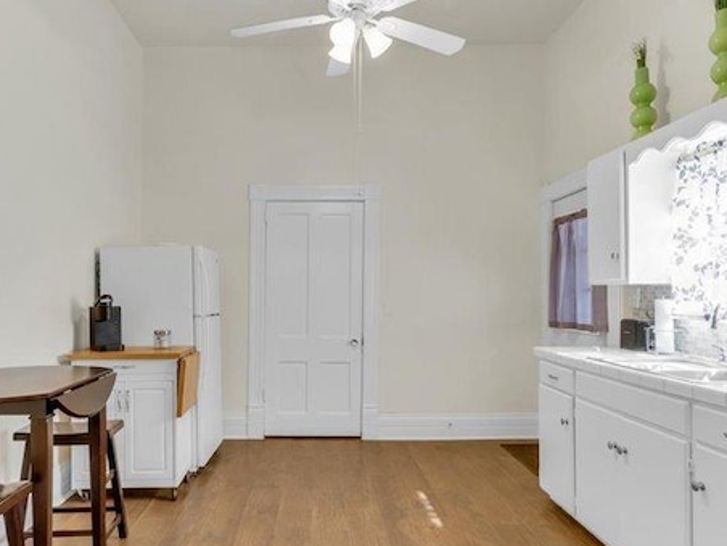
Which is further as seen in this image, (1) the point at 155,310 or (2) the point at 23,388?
(1) the point at 155,310

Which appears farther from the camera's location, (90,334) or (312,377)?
(312,377)

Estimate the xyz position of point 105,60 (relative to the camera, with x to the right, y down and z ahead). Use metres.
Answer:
(-1.85, -1.52, 4.24)

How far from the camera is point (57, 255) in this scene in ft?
11.2

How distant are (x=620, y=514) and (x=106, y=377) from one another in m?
2.31

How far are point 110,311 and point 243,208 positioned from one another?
1757 mm

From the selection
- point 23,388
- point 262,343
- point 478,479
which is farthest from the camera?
point 262,343

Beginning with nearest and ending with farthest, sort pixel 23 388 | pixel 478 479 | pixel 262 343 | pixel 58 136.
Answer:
pixel 23 388 < pixel 58 136 < pixel 478 479 < pixel 262 343

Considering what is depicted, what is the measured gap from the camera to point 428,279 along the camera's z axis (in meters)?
5.25

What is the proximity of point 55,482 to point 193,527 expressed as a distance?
2.90ft

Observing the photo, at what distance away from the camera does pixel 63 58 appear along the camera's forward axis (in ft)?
11.6

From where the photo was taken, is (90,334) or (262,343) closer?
(90,334)

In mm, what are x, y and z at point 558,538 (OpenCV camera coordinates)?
(984, 1348, 3153)

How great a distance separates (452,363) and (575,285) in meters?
1.21

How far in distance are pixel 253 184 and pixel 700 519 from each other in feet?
13.0

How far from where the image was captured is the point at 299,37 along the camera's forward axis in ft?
16.5

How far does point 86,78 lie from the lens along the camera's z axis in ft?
12.7

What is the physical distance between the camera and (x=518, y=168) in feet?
17.5

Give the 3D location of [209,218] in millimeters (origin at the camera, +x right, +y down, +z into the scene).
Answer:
(-1320, -467, 5118)

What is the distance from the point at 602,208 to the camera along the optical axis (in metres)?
3.60

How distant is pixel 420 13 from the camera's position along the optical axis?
4.61m

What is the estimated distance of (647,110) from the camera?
3.42 m

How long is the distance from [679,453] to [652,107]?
2.07 metres
